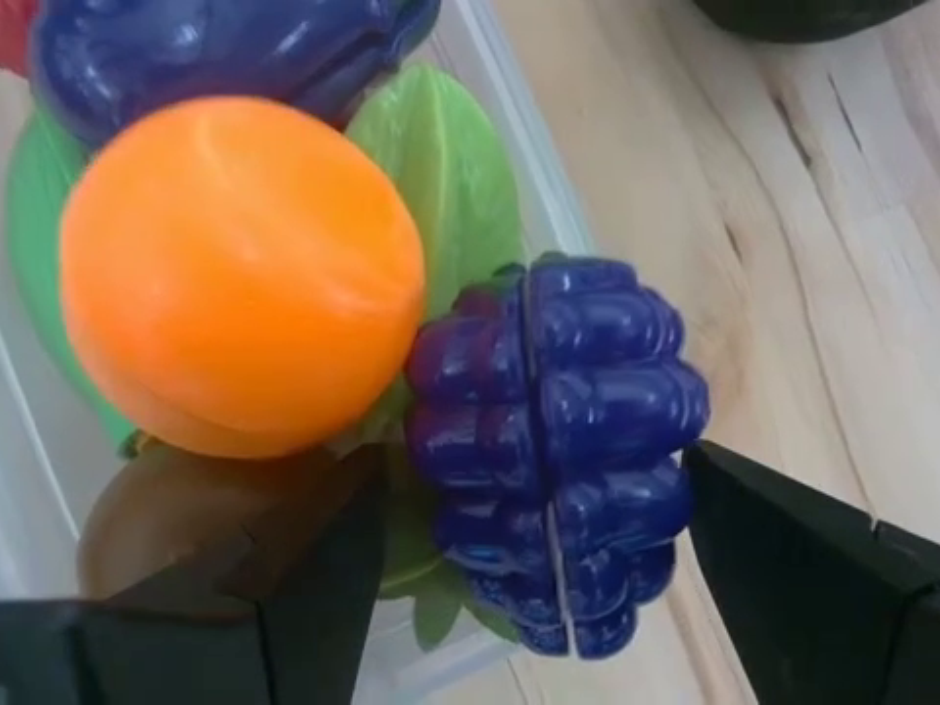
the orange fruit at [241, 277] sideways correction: 3.9 cm left
